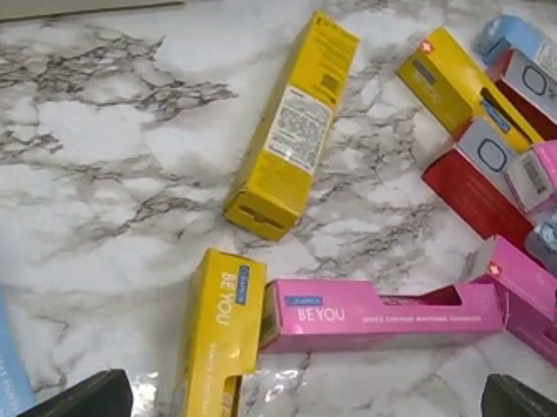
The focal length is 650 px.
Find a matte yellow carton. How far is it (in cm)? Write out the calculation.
Location: (273, 185)
Endpoints: (264, 113), (324, 138)
Apparent size = sqrt((324 - 264)^2 + (138 - 113)^2) = 65 px
Physical size ≈ 4.0 cm
Depth = focal length * physical size / apparent size = 650 * 4.0 / 65 = 40.0 cm
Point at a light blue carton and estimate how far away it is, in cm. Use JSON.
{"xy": [506, 34], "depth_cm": 54.2}
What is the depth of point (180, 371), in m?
0.33
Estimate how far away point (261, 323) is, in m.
0.36
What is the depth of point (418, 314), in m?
0.39
